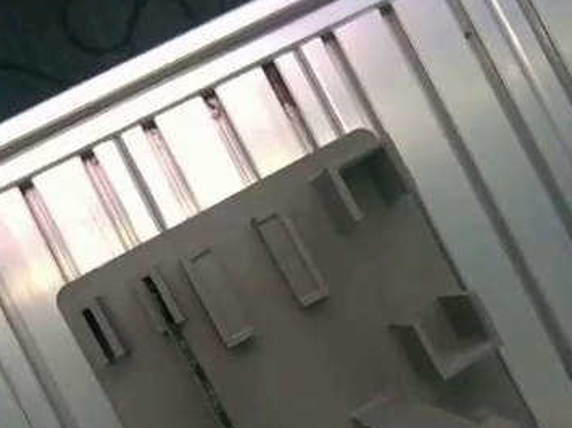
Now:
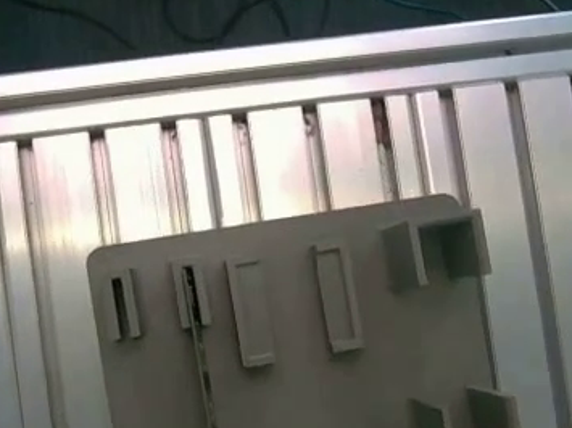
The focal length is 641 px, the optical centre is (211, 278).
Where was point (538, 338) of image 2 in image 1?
[487, 229]
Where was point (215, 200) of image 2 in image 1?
[152, 206]
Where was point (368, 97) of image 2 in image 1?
[258, 65]
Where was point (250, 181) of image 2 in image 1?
[178, 178]
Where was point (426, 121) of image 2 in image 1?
[318, 68]
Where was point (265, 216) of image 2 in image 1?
[202, 206]
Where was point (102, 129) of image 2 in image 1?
[29, 179]
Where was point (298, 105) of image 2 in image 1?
[198, 95]
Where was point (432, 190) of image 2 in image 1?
[346, 129]
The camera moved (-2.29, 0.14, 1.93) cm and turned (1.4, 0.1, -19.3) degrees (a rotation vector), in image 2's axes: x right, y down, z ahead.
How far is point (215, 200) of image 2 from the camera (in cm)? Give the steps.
Match in image 1: (152, 206)
Lens distortion: small
With the camera's turn undone = (152, 206) rotated by (-1.4, -0.1, 19.3) degrees = (175, 206)
Parallax in x = 175 - 215 = -40 px
Pixels from centre = 175 - 211 = -36 px
Depth = (focal length * move right - pixels from centre * move ahead) / parallax = (641 * (-2.29) - (-36) * 1.93) / (-40) = (-1467.89 - (-69.48)) / (-40) = -1398.41 / (-40) = 35.0 cm
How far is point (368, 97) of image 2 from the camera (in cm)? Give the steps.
Match in image 1: (258, 65)
Lens distortion: small
With the camera's turn undone = (258, 65) rotated by (-1.4, -0.1, 19.3) degrees = (321, 109)
Parallax in x = 321 - 368 = -47 px
Pixels from centre = 321 - 211 = 110 px
Depth = (focal length * move right - pixels from centre * move ahead) / parallax = (641 * (-2.29) - 110 * 1.93) / (-47) = (-1467.89 - 212.3) / (-47) = -1680.19 / (-47) = 35.7 cm
